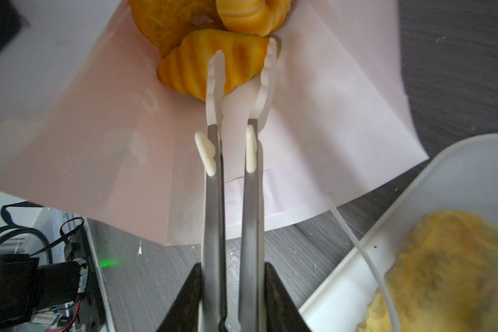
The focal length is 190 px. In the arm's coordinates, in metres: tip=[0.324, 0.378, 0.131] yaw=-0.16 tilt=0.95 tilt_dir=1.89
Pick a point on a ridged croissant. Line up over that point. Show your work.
Ridged croissant: pixel (251, 12)
Going straight down, the gripper lands at: (231, 272)
Error right in the image ≈ 0.010 m
Error up in the image ≈ 0.188 m
Image right, in the arm's axes = (cos(yaw), sin(yaw)) = (cos(-0.16), sin(-0.16)) = (0.987, -0.159)
Image up, in the arm's axes = (-sin(yaw), cos(yaw)) = (0.159, 0.987)
Move = error right × image right + error up × image up = 0.010 × (0.987, -0.159) + 0.188 × (0.159, 0.987) = (0.040, 0.184) m
Goal = tip + move = (0.324, 0.378) + (0.040, 0.184) = (0.364, 0.562) m
Length of the move = √(0.040² + 0.184²) = 0.188 m
Lined up to begin with (within 0.02 m)? 0.188 ≥ 0.02, so no
